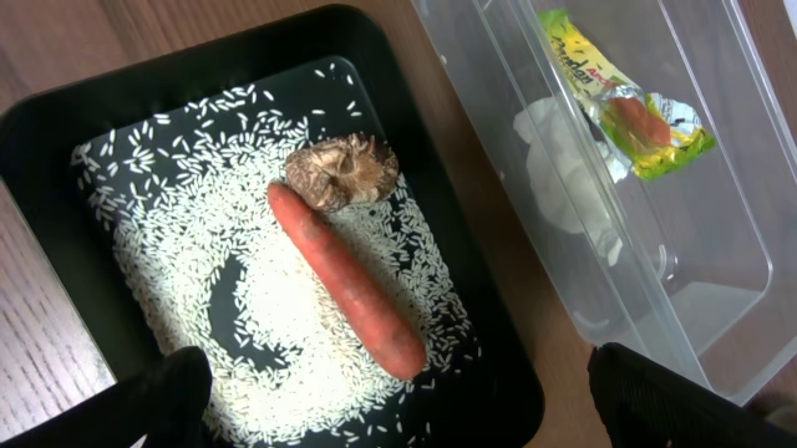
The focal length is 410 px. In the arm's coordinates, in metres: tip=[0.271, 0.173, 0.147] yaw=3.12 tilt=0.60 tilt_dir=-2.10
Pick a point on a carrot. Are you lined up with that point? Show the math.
Carrot: at (349, 280)
Going straight down, the gripper lands at: (317, 295)
Offset right in the picture ≈ 0.014 m
Offset up in the picture ≈ 0.010 m
Picture right, in the arm's axes = (cos(yaw), sin(yaw)) = (cos(3.12), sin(3.12)) = (-1.000, 0.022)
Picture up, in the arm's axes = (-sin(yaw), cos(yaw)) = (-0.022, -1.000)
Move = offset right × picture right + offset up × picture up = 0.014 × (-1.000, 0.022) + 0.010 × (-0.022, -1.000) = (-0.014, -0.010) m
Goal = tip + move = (0.271, 0.173) + (-0.014, -0.010) = (0.257, 0.163) m
Length of the move = √((-0.014)² + (-0.010)²) = 0.017 m
Lined up (within 0.02 m)? 0.017 < 0.02, so yes
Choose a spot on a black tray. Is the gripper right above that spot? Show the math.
Black tray: at (51, 112)
Going straight down, the gripper lands at: (317, 295)
Offset right in the picture ≈ -0.125 m
Offset up in the picture ≈ 0.087 m
Picture right, in the arm's axes = (cos(yaw), sin(yaw)) = (cos(3.12), sin(3.12)) = (-1.000, 0.022)
Picture up, in the arm's axes = (-sin(yaw), cos(yaw)) = (-0.022, -1.000)
Move = offset right × picture right + offset up × picture up = -0.125 × (-1.000, 0.022) + 0.087 × (-0.022, -1.000) = (0.123, -0.090) m
Goal = tip + move = (0.271, 0.173) + (0.123, -0.090) = (0.394, 0.083) m
Length of the move = √(0.123² + (-0.090)²) = 0.152 m
Lined up (within 0.02 m)? 0.152 ≥ 0.02, so no
